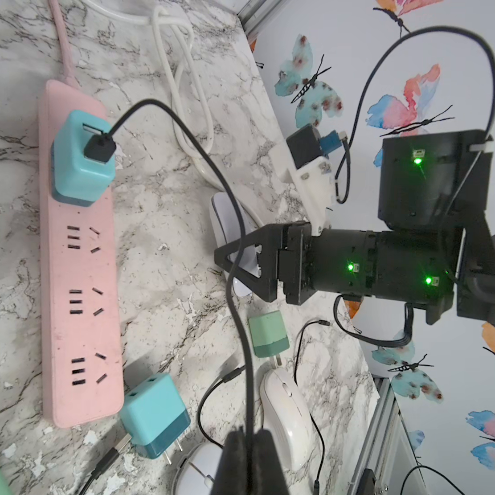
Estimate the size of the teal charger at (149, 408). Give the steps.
Actual size ~ 4.8 cm
Edges: (138, 385), (169, 445)
Size in the image = sqrt((169 - 138)**2 + (445 - 385)**2) = 68 px
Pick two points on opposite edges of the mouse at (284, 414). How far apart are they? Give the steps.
Actual size ~ 10.5 cm
Edges: (266, 373), (306, 460)
Size in the image = sqrt((306 - 266)**2 + (460 - 373)**2) = 96 px
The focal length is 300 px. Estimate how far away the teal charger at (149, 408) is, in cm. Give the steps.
Depth = focal length * actual size / size in the image = 300 * 4.8 / 68 = 21.2 cm
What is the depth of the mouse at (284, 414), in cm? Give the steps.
Depth = focal length * actual size / size in the image = 300 * 10.5 / 96 = 32.8 cm
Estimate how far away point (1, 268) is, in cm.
19.7
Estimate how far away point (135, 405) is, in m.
0.216
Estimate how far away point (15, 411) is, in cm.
18.6
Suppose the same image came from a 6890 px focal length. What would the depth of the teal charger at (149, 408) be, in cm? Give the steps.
Depth = focal length * actual size / size in the image = 6890 * 4.8 / 68 = 486.4 cm
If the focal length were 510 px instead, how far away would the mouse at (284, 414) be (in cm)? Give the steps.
Depth = focal length * actual size / size in the image = 510 * 10.5 / 96 = 55.8 cm
